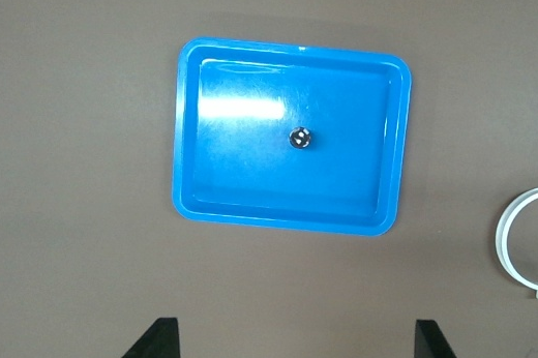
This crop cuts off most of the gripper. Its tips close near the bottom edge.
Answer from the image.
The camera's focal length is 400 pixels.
Q1. What forward distance along the tool axis separates the fingertips from the blue tray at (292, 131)?
A1. 41.2cm.

Q2. How far do I shift left or right to line up with the blue tray?
A2. 3.2cm to the left.

Q3. vertical offset of the blue tray from the tool axis in the gripper's frame?
A3. 10.9cm up.

